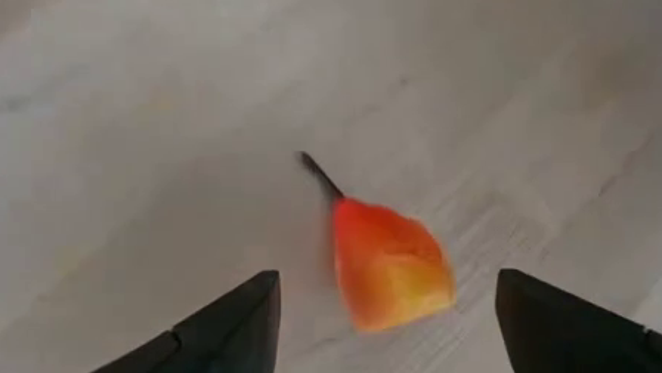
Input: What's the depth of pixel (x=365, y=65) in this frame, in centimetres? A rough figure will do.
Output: 14cm
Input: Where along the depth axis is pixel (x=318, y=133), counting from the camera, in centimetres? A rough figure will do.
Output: 13cm
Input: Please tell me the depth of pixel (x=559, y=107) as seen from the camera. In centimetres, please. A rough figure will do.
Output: 16cm
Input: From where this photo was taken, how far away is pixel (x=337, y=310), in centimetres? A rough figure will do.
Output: 14cm
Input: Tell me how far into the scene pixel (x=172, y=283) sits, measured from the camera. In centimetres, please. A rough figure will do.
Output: 12cm
